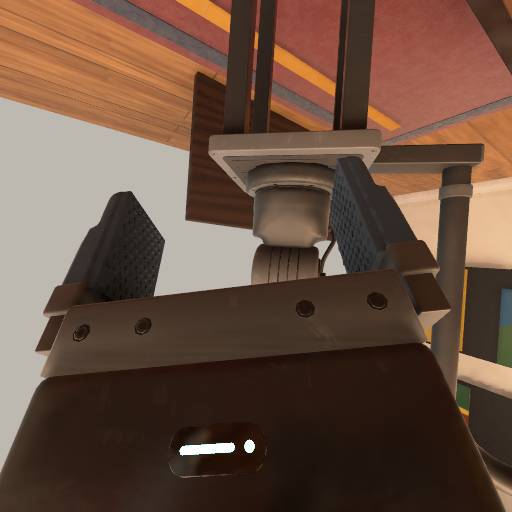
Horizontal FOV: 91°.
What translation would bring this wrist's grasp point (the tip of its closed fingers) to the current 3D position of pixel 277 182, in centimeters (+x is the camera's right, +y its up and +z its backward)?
(3.5, 6.3, -17.6)

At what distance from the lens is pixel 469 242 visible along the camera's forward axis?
296.7 centimetres

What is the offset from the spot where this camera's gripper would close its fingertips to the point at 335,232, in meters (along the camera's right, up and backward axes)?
(0.050, -0.014, -0.001)

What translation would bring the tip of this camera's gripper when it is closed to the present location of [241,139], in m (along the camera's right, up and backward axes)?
(-0.007, 0.104, -0.150)

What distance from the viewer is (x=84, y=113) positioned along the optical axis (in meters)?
1.964

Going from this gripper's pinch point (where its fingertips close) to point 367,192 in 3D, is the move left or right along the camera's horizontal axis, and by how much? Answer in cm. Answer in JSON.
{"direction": "right", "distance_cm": 5.1}

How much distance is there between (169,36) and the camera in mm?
1169

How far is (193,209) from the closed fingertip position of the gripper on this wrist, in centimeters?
137.1

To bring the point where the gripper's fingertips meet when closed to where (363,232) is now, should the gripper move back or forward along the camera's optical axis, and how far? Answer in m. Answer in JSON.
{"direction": "back", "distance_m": 0.040}

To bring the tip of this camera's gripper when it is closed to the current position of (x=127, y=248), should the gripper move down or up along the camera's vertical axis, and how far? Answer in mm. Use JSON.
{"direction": "down", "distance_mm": 23}

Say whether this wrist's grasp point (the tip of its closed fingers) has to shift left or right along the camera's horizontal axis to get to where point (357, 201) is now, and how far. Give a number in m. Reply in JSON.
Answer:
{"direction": "right", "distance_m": 0.046}

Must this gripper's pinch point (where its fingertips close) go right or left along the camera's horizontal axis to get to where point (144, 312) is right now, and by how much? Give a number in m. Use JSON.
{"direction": "left", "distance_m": 0.022}

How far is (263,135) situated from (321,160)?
71 millimetres

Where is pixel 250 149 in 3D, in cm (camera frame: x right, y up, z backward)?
(-0.6, 11.8, -27.6)

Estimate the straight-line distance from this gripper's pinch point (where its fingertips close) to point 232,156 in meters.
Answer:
0.191

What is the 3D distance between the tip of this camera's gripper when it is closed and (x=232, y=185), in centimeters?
151.8

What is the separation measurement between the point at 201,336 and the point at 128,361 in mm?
19

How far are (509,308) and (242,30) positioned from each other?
11.723 feet

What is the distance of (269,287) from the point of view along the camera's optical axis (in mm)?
68

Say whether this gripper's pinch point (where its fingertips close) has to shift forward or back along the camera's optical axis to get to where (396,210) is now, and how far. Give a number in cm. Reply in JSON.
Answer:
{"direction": "back", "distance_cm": 4.2}
